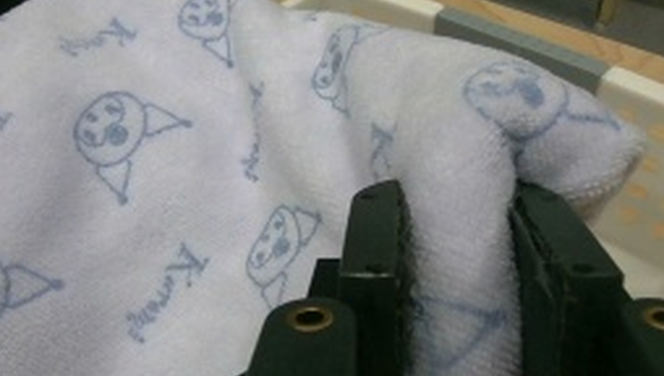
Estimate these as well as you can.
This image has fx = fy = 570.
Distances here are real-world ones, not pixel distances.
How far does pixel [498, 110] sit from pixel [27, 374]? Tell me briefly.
distance from pixel [27, 374] to pixel [498, 110] is roughly 0.106 m
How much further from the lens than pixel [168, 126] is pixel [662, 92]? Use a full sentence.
Compared with pixel [168, 126], pixel [662, 92] is farther from the lens by 0.044 m.
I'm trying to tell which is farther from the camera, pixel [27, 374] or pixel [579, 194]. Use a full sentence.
Between pixel [27, 374] and pixel [579, 194], the more distant from the lens is pixel [27, 374].
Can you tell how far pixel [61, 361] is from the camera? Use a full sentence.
In this image, the depth of pixel [61, 361] is roughly 0.123 m.
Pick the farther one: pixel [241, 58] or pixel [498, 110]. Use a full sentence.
In terms of distance to the camera, between pixel [241, 58] and pixel [498, 110] the larger belongs to pixel [241, 58].
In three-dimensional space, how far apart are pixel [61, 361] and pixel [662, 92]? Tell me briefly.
From pixel [61, 361] to pixel [662, 92] it is 0.205 m.
